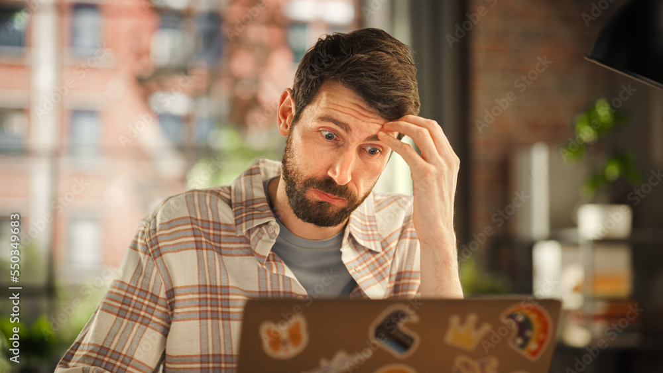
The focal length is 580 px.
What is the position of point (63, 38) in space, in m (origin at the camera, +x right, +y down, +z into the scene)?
(-1.50, -0.83, 3.23)

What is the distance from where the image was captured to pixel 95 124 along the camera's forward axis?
324 centimetres

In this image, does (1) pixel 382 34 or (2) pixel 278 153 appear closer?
(1) pixel 382 34

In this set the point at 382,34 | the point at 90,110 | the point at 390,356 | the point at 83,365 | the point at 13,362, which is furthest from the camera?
the point at 90,110

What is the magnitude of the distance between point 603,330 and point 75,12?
338 centimetres

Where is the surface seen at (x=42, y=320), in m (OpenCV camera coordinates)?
(-1.38, 0.64, 2.74)

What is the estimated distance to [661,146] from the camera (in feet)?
11.1

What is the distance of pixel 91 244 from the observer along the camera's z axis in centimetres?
322

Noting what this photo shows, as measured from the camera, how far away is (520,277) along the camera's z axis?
3.36m

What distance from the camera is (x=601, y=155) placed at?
12.0ft

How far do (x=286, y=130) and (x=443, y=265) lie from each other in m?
0.48

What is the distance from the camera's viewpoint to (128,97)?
3.26 metres

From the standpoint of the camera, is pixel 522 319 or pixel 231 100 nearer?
pixel 522 319

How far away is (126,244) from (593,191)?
8.58 feet

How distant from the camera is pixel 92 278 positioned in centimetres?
317

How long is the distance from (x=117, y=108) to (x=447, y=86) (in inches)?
72.8

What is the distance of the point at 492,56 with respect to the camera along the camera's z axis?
352 centimetres

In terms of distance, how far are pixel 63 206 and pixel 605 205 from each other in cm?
302

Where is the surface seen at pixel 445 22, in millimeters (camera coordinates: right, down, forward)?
(632, -904, 3184)

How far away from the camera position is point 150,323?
1.15m

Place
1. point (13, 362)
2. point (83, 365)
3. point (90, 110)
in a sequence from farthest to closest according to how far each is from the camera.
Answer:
point (90, 110) → point (13, 362) → point (83, 365)

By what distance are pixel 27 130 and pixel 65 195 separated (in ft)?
1.33

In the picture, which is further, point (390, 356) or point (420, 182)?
point (420, 182)
